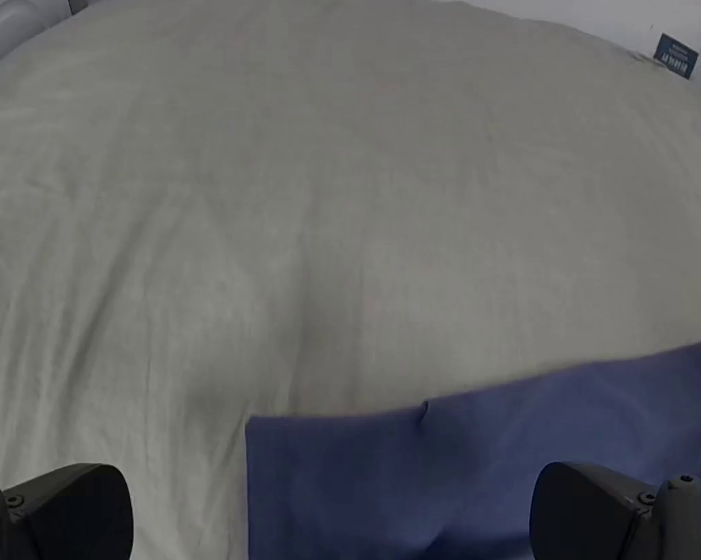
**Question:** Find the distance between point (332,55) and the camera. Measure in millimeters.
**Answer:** 471 millimeters

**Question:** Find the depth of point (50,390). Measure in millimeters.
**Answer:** 190 millimeters

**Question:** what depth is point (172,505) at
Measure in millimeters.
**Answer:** 172 millimeters

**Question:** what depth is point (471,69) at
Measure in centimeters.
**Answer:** 49.7 centimeters

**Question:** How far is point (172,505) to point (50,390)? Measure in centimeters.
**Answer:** 11.0 centimeters

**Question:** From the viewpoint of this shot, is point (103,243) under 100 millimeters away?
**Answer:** no

